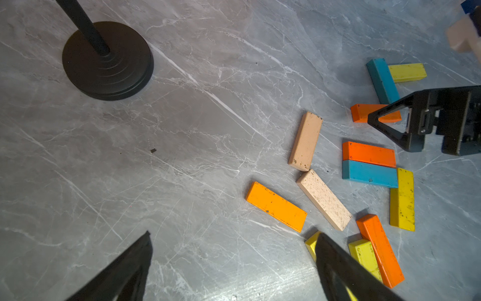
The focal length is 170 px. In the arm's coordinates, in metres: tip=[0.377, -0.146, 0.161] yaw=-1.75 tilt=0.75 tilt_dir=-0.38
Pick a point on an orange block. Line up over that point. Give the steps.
Orange block: at (369, 225)
Where the gripper would land: (216, 215)
Offset right in the image ≈ 0.226 m
Offset up in the image ≈ -0.015 m
Image right, in the arm's axes = (cos(yaw), sin(yaw)) = (cos(-1.75), sin(-1.75)) = (-0.178, -0.984)
Image up, in the arm's axes = (-sin(yaw), cos(yaw)) = (0.984, -0.178)
Move = offset right * image right + offset up * image up = 0.226 * (-0.178, -0.984) + (-0.015) * (0.984, -0.178) = (-0.055, -0.220) m
Goal = tip + move = (0.377, -0.146) + (-0.055, -0.220) = (0.322, -0.366) m
Length of the move = sqrt((-0.055)^2 + (-0.220)^2) = 0.227 m
Lined up to begin with (within 0.02 m)? 0.227 >= 0.02, so no
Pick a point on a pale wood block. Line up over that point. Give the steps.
Pale wood block: at (309, 182)
Where the gripper would land: (216, 215)
Offset right in the image ≈ 0.134 m
Offset up in the image ≈ 0.042 m
Image right, in the arm's axes = (cos(yaw), sin(yaw)) = (cos(-1.75), sin(-1.75)) = (-0.178, -0.984)
Image up, in the arm's axes = (-sin(yaw), cos(yaw)) = (0.984, -0.178)
Move = offset right * image right + offset up * image up = 0.134 * (-0.178, -0.984) + 0.042 * (0.984, -0.178) = (0.017, -0.139) m
Goal = tip + move = (0.377, -0.146) + (0.017, -0.139) = (0.394, -0.285) m
Length of the move = sqrt(0.017^2 + (-0.139)^2) = 0.140 m
Lined up to begin with (within 0.02 m)? 0.140 >= 0.02, so no
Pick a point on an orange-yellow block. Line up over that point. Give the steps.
Orange-yellow block: at (283, 210)
Where the gripper would land: (216, 215)
Offset right in the image ≈ 0.090 m
Offset up in the image ≈ 0.006 m
Image right, in the arm's axes = (cos(yaw), sin(yaw)) = (cos(-1.75), sin(-1.75)) = (-0.178, -0.984)
Image up, in the arm's axes = (-sin(yaw), cos(yaw)) = (0.984, -0.178)
Move = offset right * image right + offset up * image up = 0.090 * (-0.178, -0.984) + 0.006 * (0.984, -0.178) = (-0.010, -0.090) m
Goal = tip + move = (0.377, -0.146) + (-0.010, -0.090) = (0.367, -0.236) m
Length of the move = sqrt((-0.010)^2 + (-0.090)^2) = 0.091 m
Lined up to begin with (within 0.02 m)? 0.091 >= 0.02, so no
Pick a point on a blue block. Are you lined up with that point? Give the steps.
Blue block: at (358, 171)
Where the gripper would land: (216, 215)
Offset right in the image ≈ 0.219 m
Offset up in the image ≈ 0.058 m
Image right, in the arm's axes = (cos(yaw), sin(yaw)) = (cos(-1.75), sin(-1.75)) = (-0.178, -0.984)
Image up, in the arm's axes = (-sin(yaw), cos(yaw)) = (0.984, -0.178)
Move = offset right * image right + offset up * image up = 0.219 * (-0.178, -0.984) + 0.058 * (0.984, -0.178) = (0.018, -0.226) m
Goal = tip + move = (0.377, -0.146) + (0.018, -0.226) = (0.395, -0.372) m
Length of the move = sqrt(0.018^2 + (-0.226)^2) = 0.227 m
Lined up (within 0.02 m)? 0.227 >= 0.02, so no
